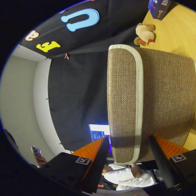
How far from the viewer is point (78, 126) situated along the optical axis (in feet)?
4.118

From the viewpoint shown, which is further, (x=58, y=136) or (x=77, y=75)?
(x=58, y=136)

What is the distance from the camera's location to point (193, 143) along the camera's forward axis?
7.9 centimetres

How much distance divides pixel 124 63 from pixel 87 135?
4.420 ft

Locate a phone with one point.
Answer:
(36, 152)

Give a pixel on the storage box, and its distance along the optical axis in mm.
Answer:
[168, 95], 102 mm

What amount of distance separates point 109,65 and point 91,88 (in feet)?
3.322

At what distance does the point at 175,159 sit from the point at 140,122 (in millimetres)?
78

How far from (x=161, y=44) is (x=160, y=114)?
1.021 ft

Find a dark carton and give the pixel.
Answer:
[158,8]

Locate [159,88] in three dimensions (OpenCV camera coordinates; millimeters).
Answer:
(84, -16, 103)

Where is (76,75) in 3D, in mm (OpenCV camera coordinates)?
(-302, -333, 1159)

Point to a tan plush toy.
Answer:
(145, 34)

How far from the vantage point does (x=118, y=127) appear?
0.119 m

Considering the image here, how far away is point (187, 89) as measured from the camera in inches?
3.66

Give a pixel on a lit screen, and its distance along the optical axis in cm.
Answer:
(98, 132), 99.8 cm

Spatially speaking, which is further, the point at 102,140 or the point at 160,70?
the point at 102,140

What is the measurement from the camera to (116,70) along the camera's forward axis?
106mm

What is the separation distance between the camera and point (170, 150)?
5.9 cm

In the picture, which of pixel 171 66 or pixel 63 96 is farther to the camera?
pixel 63 96

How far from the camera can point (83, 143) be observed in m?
1.307

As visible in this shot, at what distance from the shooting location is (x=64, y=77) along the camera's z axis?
4.022 feet
